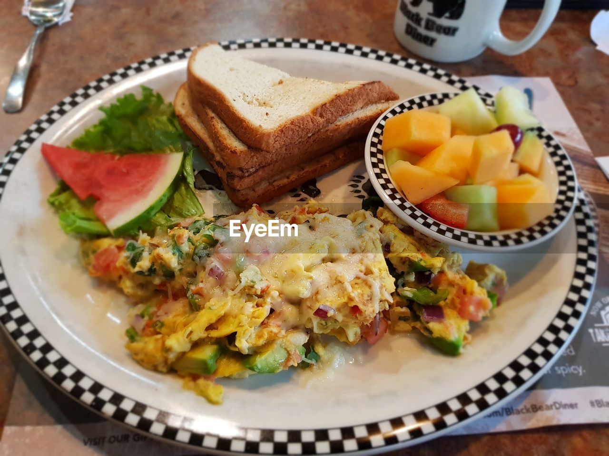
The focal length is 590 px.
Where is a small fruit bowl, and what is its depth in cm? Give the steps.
Pixel: (437, 223)
Edge pixels: (367, 160), (573, 210)
Size in the image = √((573 - 367)² + (210 - 160)²) = 212 px
Real size ≈ 11.1 cm
Distance = focal length · real size / size in the image = 590 · 11.1 / 212 = 30.9 cm
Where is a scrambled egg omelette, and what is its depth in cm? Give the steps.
Pixel: (285, 290)
Edge pixels: (93, 275), (504, 281)
Size in the image = √((504 - 93)² + (281 - 275)²) = 411 px
Real size ≈ 20.1 cm
Distance = focal length · real size / size in the image = 590 · 20.1 / 411 = 28.9 cm
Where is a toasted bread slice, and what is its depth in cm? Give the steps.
Pixel: (263, 158)
Edge pixels: (190, 135), (367, 131)
Size in the image = √((367 - 190)² + (135 - 131)²) = 177 px
Real size ≈ 10.6 cm
Distance = focal length · real size / size in the image = 590 · 10.6 / 177 = 35.3 cm
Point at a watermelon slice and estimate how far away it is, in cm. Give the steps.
Pixel: (119, 183)
Edge pixels: (42, 154), (172, 193)
Size in the image = √((172 - 42)² + (193 - 154)²) = 136 px
Real size ≈ 7.9 cm
Distance = focal length · real size / size in the image = 590 · 7.9 / 136 = 34.3 cm
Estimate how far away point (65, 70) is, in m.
0.435
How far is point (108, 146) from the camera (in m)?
0.360
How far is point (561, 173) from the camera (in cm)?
32.2
